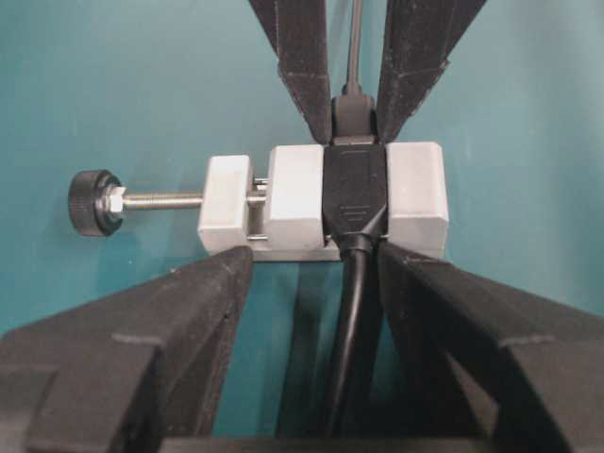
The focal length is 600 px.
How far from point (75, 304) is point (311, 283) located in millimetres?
66

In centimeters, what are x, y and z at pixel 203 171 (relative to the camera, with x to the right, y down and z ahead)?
(-2.8, -1.7, 18.9)

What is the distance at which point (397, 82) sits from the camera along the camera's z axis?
12.9 cm

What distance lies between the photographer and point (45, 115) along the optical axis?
0.211 metres

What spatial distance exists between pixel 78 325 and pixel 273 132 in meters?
0.122

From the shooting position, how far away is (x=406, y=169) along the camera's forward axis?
0.525 feet

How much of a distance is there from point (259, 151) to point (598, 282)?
0.342 ft

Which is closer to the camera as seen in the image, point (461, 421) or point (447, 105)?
point (461, 421)

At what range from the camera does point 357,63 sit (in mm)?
194

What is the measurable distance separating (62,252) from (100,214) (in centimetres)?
2.2

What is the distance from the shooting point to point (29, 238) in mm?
183

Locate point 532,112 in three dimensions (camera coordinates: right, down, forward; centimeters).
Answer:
(7.6, -3.5, 18.8)

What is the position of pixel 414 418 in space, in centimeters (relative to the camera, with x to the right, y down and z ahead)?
(2.9, 4.6, 14.1)

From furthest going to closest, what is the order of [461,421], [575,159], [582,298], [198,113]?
[198,113]
[575,159]
[582,298]
[461,421]

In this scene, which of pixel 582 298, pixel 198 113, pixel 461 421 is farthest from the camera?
pixel 198 113

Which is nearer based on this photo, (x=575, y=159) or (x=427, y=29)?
(x=427, y=29)

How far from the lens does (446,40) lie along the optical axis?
11.9 cm

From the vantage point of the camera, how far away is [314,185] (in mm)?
163

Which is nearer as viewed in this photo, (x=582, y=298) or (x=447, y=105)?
(x=582, y=298)

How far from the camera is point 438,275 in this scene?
118mm

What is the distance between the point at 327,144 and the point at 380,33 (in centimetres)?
7.1

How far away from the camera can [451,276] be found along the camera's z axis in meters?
0.115

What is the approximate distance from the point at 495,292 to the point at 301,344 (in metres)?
0.064
